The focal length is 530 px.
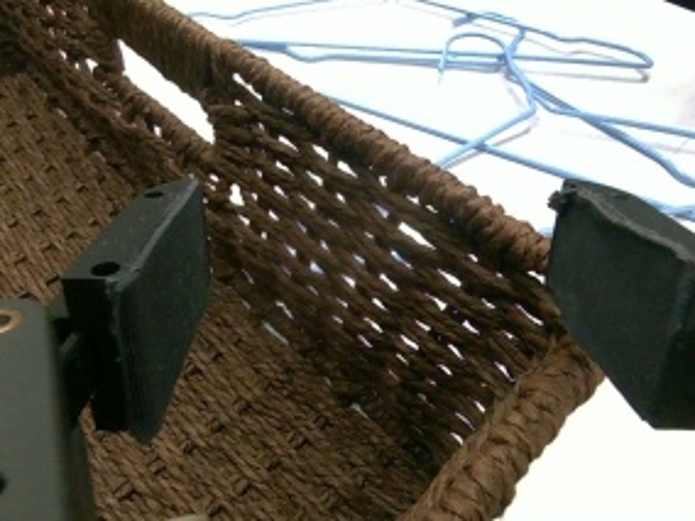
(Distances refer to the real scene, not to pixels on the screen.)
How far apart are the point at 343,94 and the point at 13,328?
12.71 inches

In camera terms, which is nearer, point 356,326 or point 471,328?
point 471,328

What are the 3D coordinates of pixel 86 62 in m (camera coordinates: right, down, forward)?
(-0.127, -0.097, 0.257)

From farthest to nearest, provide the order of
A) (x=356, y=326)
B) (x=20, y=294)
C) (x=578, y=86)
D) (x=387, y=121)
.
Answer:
(x=578, y=86) > (x=387, y=121) > (x=20, y=294) > (x=356, y=326)

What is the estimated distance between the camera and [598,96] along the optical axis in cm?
39.9

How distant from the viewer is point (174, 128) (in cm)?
22.9

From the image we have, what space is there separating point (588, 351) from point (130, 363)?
0.250 feet

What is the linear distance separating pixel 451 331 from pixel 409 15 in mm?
379

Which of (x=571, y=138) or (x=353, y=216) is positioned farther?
(x=571, y=138)

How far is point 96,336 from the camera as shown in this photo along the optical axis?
0.076 metres

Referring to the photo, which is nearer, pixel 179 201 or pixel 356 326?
pixel 179 201

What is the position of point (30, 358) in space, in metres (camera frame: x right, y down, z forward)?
(-0.040, 0.012, 0.066)

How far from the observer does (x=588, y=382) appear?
9.5 centimetres

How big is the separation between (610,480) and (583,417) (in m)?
0.027

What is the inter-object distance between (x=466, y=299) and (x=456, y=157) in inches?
8.10

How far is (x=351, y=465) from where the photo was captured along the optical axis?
0.198 metres

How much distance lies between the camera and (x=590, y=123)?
0.373 m

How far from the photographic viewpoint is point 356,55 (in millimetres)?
401

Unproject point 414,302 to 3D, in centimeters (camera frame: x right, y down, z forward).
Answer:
(2.0, 1.2, 15.9)

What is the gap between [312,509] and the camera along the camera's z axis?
186mm

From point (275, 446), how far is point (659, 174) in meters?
0.298

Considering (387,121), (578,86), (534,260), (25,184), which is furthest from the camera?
(578,86)

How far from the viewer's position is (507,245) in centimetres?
12.6
